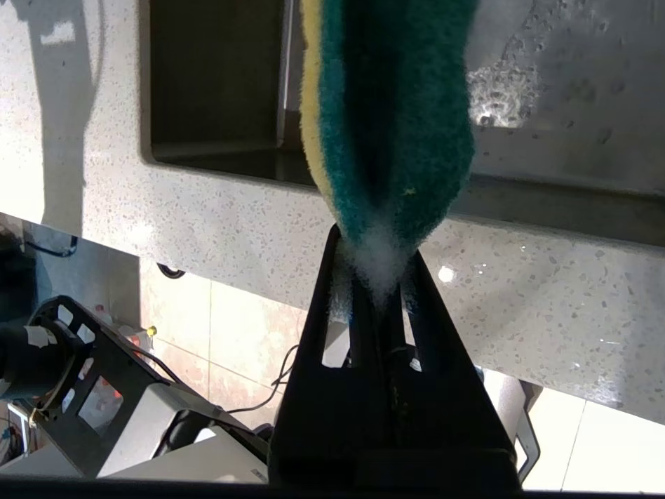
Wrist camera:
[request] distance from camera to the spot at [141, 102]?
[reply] 0.430 metres.
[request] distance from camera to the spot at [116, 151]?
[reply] 0.461 metres.
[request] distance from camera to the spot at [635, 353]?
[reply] 0.267 metres.
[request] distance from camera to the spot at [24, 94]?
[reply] 0.530 metres.
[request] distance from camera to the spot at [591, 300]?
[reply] 0.274 metres.
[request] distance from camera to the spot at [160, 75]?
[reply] 0.436 metres.
